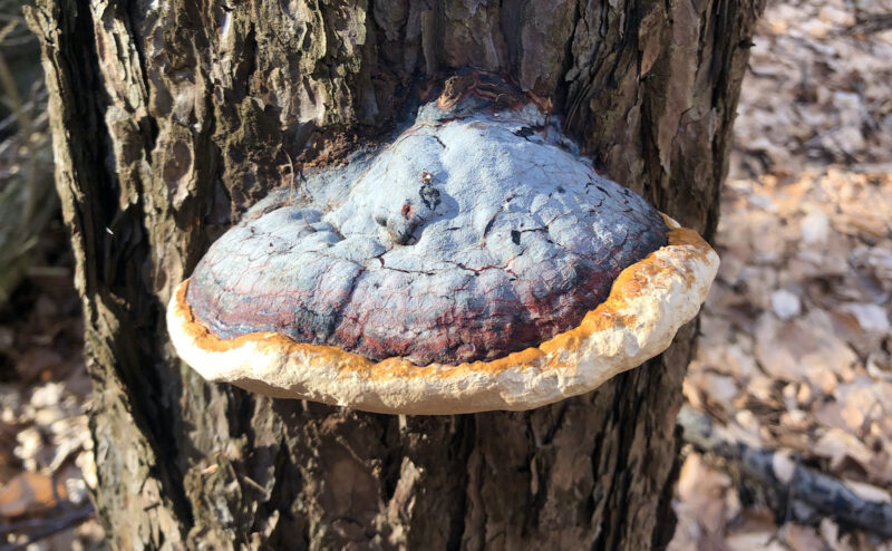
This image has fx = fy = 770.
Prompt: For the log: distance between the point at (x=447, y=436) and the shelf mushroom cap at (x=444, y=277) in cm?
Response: 12.7 cm

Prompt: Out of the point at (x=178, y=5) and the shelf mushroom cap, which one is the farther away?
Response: the point at (x=178, y=5)

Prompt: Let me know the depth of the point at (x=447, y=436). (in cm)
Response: 37.0 cm

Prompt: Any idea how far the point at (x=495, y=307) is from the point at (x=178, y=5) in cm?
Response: 20.2 cm

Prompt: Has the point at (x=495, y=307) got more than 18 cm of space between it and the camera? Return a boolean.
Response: true

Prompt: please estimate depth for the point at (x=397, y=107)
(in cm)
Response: 34.4 cm

